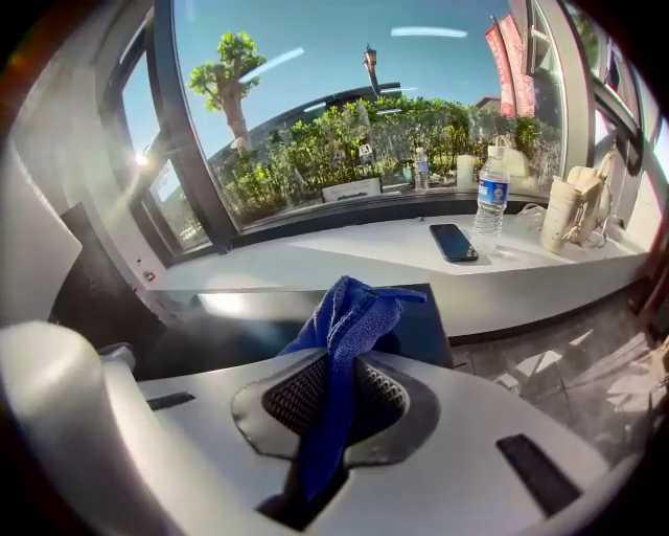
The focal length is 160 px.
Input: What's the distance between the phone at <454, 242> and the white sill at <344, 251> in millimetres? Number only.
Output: 290
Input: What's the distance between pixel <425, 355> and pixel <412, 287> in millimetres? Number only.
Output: 73
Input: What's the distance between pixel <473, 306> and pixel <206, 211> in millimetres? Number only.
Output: 1037
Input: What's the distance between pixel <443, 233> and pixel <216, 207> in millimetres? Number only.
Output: 929
